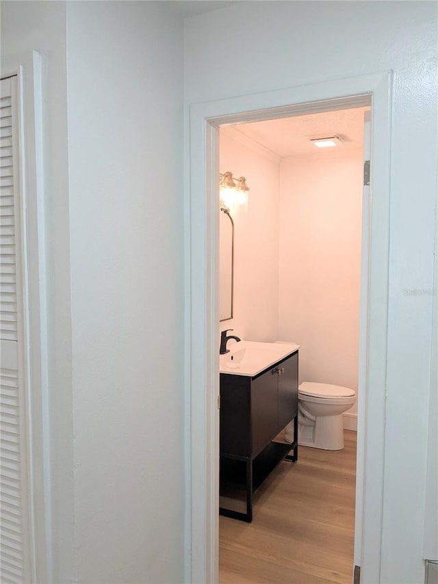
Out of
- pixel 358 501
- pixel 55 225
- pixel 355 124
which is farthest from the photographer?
pixel 355 124

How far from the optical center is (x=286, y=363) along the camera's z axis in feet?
11.2

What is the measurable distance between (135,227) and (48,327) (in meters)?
0.48

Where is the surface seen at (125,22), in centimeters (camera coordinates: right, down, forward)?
(-32, -93, 165)

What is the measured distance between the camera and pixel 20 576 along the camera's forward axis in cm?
160

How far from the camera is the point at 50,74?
1449mm

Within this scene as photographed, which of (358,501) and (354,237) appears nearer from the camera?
(358,501)

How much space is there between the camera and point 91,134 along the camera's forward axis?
4.98 feet

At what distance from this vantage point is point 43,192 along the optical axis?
1.48 meters

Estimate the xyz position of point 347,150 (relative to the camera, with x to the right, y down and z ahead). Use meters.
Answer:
(1.14, -1.26, 4.24)

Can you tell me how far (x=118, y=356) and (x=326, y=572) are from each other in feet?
5.45

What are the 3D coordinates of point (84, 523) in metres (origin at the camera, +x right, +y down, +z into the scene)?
(-0.43, 0.74, 1.53)

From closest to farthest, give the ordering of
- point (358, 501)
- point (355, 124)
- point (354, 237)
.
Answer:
1. point (358, 501)
2. point (355, 124)
3. point (354, 237)

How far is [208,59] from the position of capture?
76.4 inches

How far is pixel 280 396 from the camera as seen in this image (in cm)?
332

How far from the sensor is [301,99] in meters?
1.77

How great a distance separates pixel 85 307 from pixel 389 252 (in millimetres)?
1031

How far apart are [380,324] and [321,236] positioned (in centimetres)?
287

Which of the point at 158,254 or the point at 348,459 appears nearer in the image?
the point at 158,254

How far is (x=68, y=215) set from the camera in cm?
145

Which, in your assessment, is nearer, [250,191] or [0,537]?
[0,537]

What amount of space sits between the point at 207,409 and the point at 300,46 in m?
1.48

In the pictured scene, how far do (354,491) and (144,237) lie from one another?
244 cm
